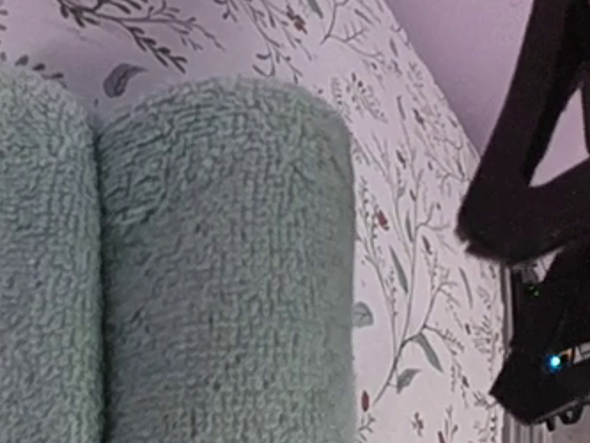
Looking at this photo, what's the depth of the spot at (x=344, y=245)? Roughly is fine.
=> About 11cm.
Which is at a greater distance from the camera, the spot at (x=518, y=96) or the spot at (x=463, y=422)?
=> The spot at (x=463, y=422).
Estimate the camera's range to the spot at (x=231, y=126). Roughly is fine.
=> About 11cm.
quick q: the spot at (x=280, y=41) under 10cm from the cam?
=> No.
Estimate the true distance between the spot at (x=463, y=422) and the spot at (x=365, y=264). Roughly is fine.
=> About 10cm.
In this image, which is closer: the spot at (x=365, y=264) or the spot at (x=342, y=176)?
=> The spot at (x=342, y=176).
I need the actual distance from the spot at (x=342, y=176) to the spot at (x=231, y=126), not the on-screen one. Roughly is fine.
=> About 2cm.
